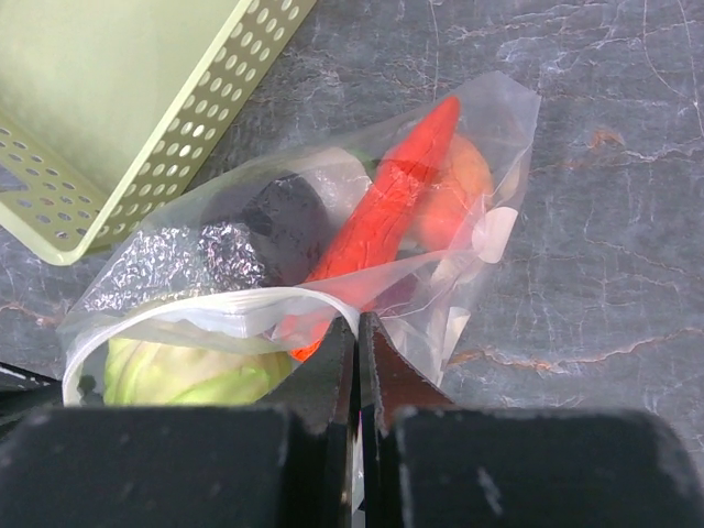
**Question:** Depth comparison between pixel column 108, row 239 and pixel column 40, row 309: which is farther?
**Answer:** pixel column 40, row 309

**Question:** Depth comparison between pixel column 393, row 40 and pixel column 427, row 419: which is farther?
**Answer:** pixel column 393, row 40

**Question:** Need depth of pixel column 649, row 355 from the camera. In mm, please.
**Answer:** 297

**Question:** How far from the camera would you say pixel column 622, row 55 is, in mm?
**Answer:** 277

